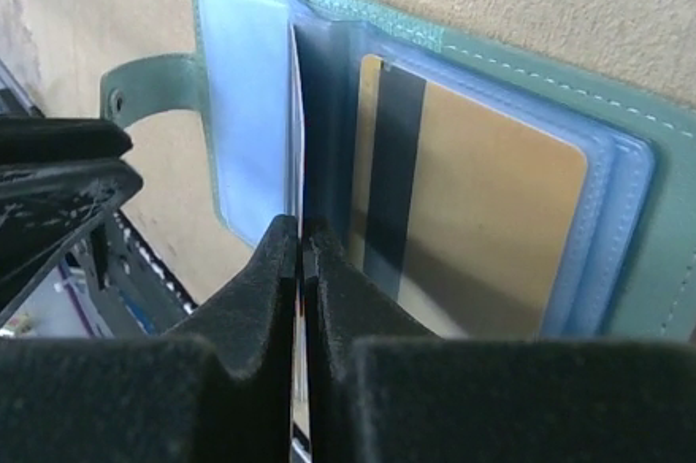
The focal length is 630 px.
[request] Relative to the gripper, how far over to the left or right is the orange-tan credit card at <485, 200>?
Options: right: 0.04 metres | left: 0.04 metres
[reply] right: 0.04 metres
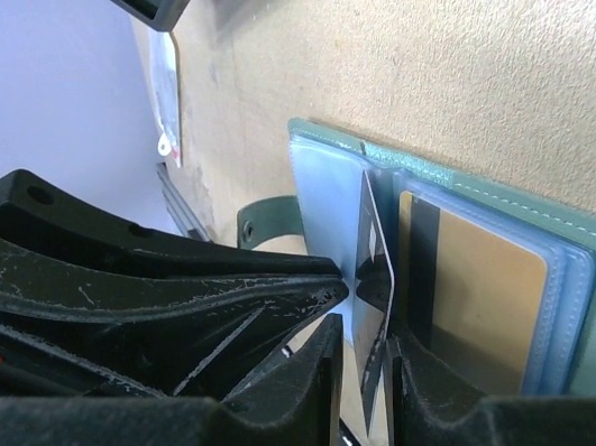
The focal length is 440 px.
[request] Relative to the gripper, how far over to the left or right is the orange-tan card at <482, 290>?
Options: right: 0.03 metres | left: 0.03 metres
[reply] right: 0.03 metres
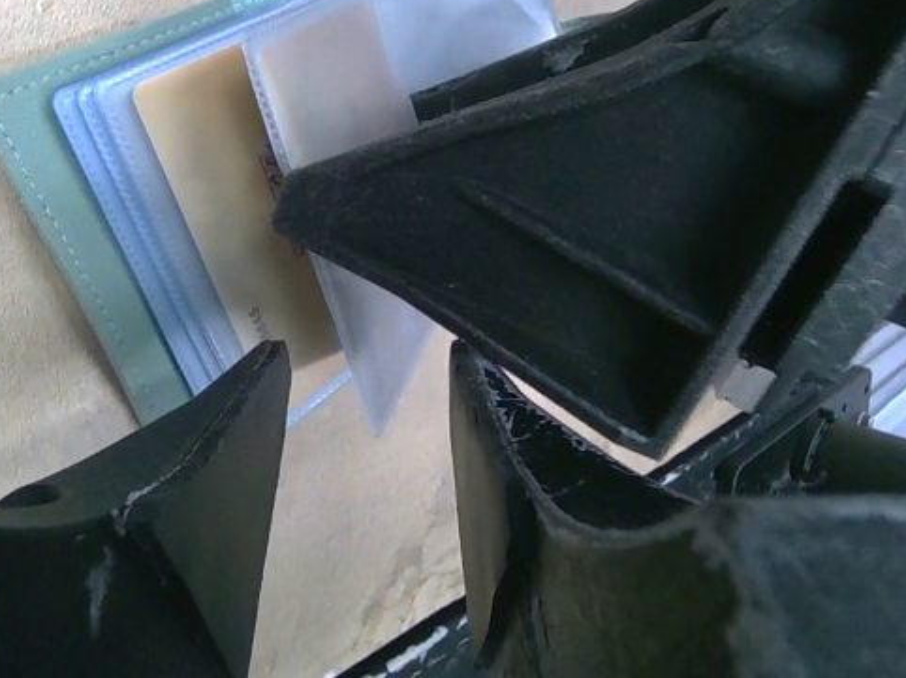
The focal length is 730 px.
[request] Relative to the gripper, how far over to the left or right is the orange-tan credit card at <202, 181>?
Options: left: 0.04 metres | right: 0.04 metres
[reply] left: 0.04 metres
